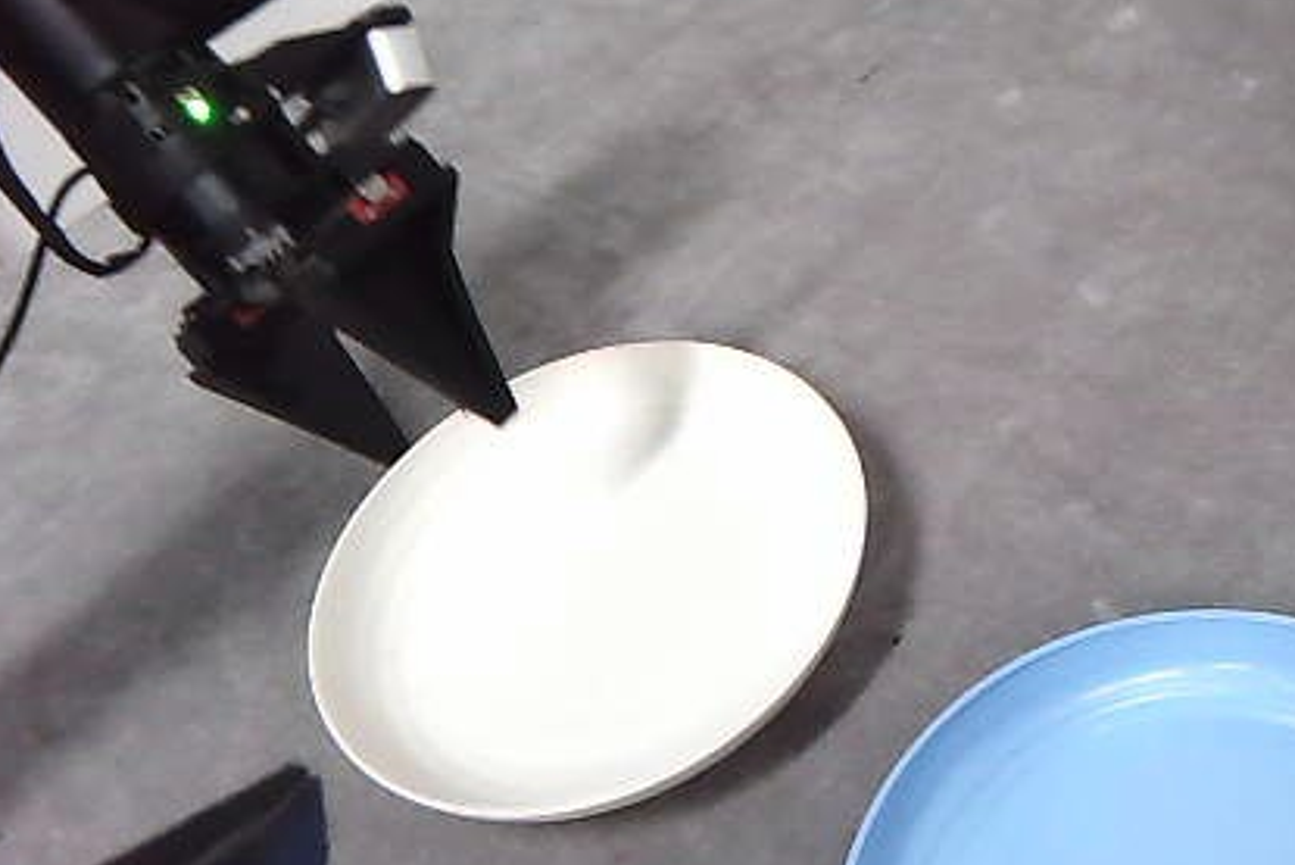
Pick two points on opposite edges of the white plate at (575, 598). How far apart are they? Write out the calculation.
True size ≈ 19.3 cm
Opposite edges: (333, 730), (849, 438)
Size in the image = sqrt((849 - 333)^2 + (730 - 438)^2) = 593 px
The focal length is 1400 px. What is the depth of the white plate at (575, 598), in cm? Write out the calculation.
Distance = focal length * true size / size in the image = 1400 * 19.3 / 593 = 45.6 cm
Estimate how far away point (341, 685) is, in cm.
46.8
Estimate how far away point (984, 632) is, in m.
0.450
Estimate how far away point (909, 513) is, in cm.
48.8
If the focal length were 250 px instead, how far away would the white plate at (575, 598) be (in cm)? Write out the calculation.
Distance = focal length * true size / size in the image = 250 * 19.3 / 593 = 8.1 cm
